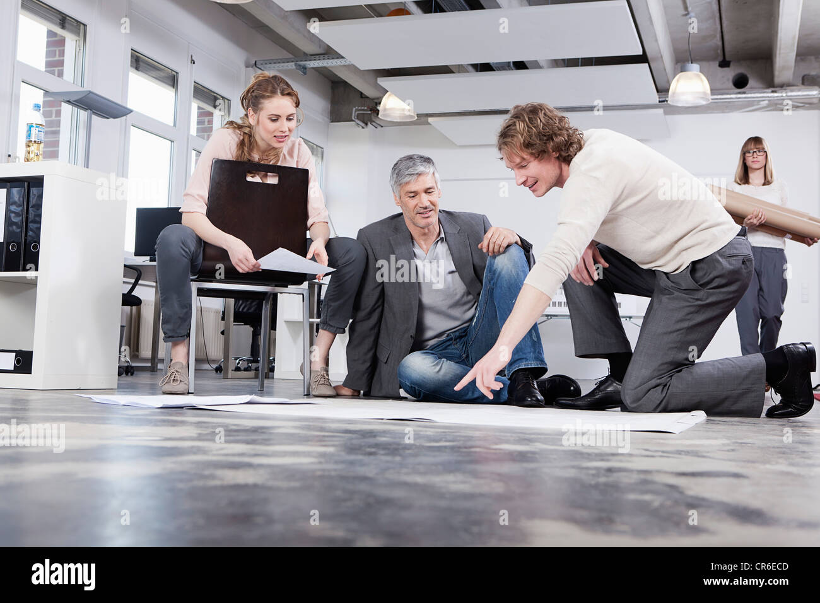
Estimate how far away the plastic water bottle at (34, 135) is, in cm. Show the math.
Endpoints: (36, 102), (33, 161)
Actual size ≈ 22.6 cm
Size in the image = √((36 - 33)² + (161 - 102)²) = 59 px
Focal length ≈ 750 px
Depth = focal length · actual size / size in the image = 750 · 22.6 / 59 = 287.3 cm
